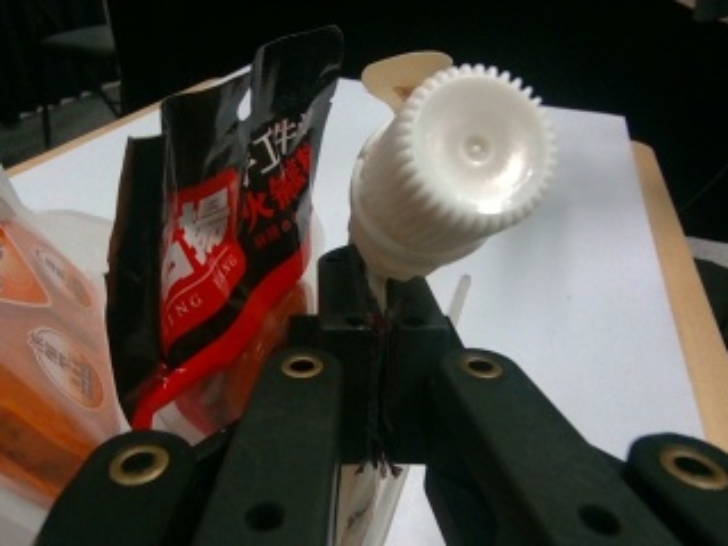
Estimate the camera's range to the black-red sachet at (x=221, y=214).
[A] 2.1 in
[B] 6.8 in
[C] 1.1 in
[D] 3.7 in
[D] 3.7 in
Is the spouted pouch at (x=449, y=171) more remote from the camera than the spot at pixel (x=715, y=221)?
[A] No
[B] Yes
[A] No
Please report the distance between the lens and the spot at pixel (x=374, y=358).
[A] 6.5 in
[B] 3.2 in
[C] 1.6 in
[B] 3.2 in
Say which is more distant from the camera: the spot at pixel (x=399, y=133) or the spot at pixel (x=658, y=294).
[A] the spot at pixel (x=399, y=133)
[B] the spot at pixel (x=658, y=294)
[B] the spot at pixel (x=658, y=294)
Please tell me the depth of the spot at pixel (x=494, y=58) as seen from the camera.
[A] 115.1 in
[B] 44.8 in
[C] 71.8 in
[B] 44.8 in
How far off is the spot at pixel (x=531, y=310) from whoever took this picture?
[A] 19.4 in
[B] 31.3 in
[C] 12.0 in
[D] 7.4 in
[C] 12.0 in
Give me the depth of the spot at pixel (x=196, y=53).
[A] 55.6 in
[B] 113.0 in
[A] 55.6 in
